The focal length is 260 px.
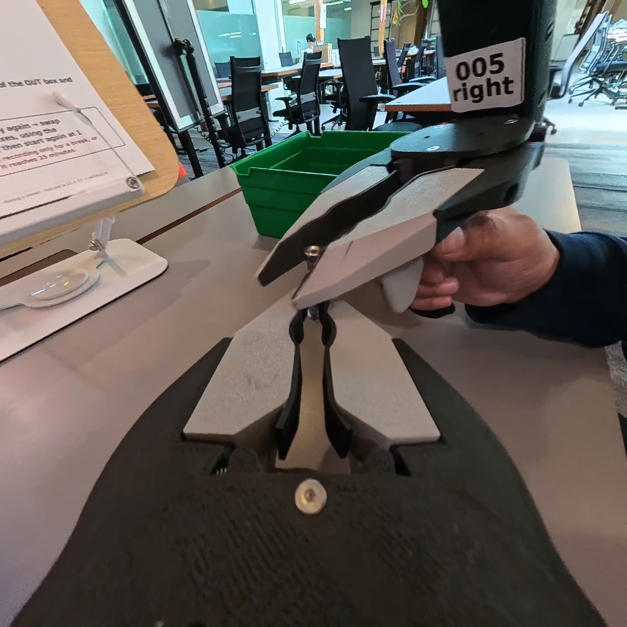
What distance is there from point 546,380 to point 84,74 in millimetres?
507

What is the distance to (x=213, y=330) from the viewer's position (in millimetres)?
276

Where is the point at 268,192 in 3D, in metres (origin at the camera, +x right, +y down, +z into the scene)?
(-0.059, -0.159, 0.347)

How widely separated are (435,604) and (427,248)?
0.104 m

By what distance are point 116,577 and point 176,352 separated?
0.793 ft

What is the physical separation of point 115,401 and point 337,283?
0.233 metres

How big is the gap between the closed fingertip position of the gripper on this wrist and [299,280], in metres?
0.177

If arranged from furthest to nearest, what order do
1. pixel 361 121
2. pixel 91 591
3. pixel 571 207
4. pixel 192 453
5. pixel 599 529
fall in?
pixel 361 121 → pixel 571 207 → pixel 599 529 → pixel 192 453 → pixel 91 591

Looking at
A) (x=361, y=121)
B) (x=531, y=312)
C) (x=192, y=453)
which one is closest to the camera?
(x=192, y=453)

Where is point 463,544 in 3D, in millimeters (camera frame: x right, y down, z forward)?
(25, 39, 44)

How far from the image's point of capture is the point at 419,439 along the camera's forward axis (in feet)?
0.209

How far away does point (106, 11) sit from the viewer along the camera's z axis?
427.3cm

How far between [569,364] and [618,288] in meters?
0.066

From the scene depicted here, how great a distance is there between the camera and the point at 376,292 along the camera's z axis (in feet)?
0.983

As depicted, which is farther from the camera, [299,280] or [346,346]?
[299,280]

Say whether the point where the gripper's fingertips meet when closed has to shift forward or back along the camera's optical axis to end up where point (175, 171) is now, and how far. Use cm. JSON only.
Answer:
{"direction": "forward", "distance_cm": 16.4}

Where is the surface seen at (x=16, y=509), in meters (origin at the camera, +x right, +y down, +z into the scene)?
(-0.194, 0.128, 0.172)

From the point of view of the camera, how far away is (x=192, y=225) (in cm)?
46.5

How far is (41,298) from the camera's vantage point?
0.321m

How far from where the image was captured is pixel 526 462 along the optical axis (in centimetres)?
16.9

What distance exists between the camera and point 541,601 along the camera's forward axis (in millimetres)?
39

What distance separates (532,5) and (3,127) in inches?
14.58

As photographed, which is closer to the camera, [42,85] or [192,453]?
[192,453]

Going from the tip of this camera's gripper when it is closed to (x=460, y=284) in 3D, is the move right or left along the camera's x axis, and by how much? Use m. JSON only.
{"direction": "right", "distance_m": 0.110}

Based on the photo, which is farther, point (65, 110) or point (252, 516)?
point (65, 110)

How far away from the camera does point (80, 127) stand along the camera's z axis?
25.5 cm

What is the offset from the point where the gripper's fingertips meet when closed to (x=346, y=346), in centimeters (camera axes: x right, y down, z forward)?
(1.2, 2.7, -6.0)
